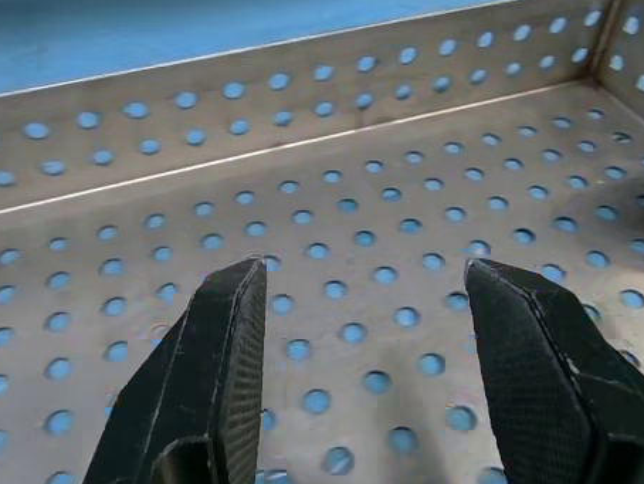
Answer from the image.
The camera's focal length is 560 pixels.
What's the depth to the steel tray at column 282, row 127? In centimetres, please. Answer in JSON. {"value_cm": 19.5}
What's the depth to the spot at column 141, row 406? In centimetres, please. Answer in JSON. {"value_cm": 6.4}
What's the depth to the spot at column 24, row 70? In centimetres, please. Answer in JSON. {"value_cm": 22.5}
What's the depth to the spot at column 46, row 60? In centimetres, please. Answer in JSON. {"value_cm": 23.0}
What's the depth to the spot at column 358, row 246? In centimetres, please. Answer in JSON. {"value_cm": 16.9}
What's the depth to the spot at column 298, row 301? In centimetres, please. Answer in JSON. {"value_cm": 15.4}
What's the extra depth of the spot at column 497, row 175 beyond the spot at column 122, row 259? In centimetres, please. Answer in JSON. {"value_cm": 2.7}
